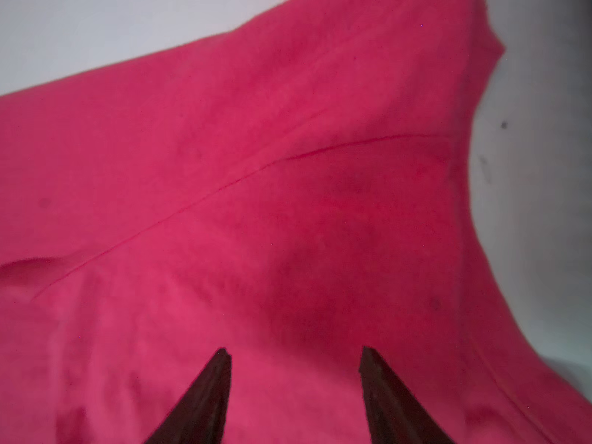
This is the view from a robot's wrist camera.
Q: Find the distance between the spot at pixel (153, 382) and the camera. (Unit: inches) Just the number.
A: 5.2
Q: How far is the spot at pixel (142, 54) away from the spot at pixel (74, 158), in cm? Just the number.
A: 7.3
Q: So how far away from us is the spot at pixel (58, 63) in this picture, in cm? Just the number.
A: 16.4
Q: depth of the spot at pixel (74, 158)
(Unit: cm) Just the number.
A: 15.4
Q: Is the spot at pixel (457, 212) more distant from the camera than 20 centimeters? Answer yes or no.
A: No
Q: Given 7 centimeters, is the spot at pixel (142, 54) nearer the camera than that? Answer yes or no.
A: No
